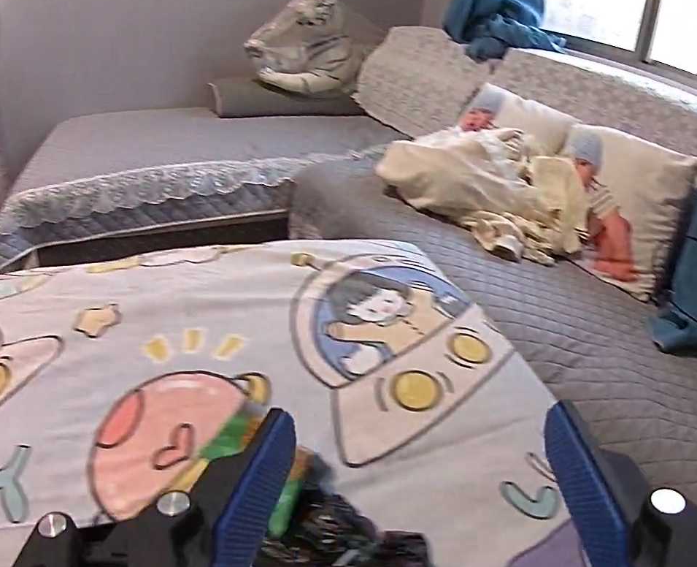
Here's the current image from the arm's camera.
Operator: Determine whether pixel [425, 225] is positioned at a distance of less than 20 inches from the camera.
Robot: no
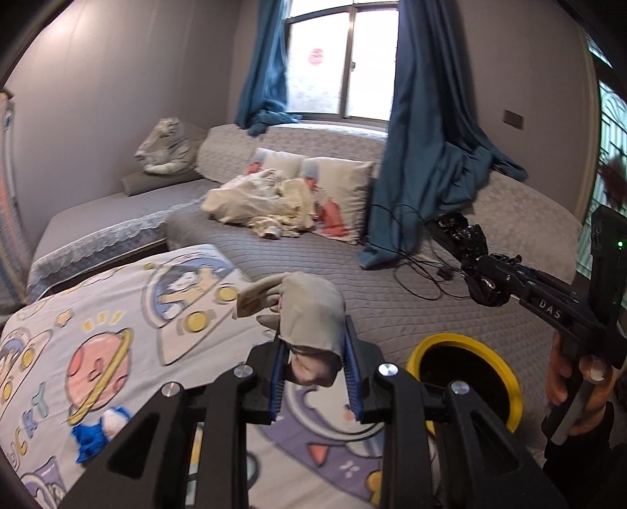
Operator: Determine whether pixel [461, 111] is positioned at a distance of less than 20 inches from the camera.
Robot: no
